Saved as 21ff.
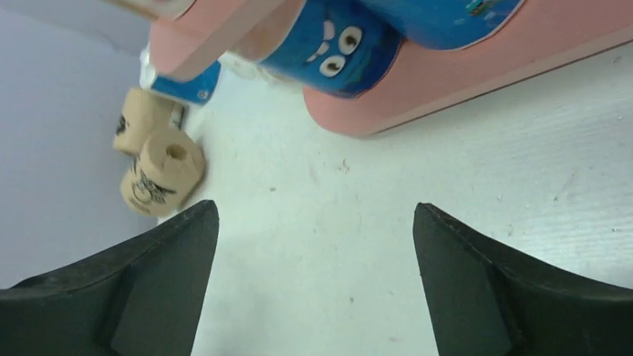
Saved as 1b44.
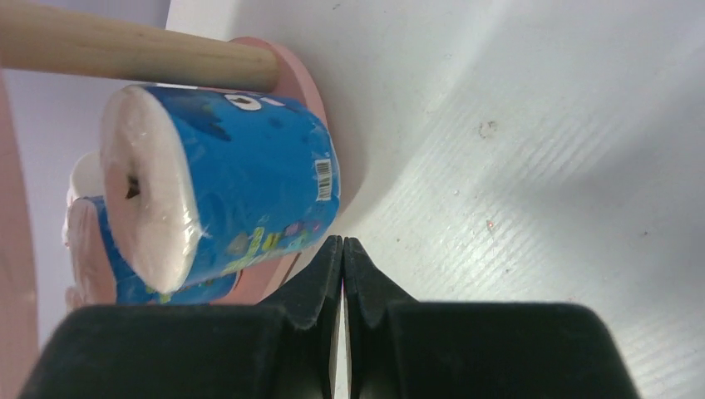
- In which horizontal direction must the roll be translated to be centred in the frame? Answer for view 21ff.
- Right.
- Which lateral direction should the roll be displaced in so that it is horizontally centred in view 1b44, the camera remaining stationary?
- Right.
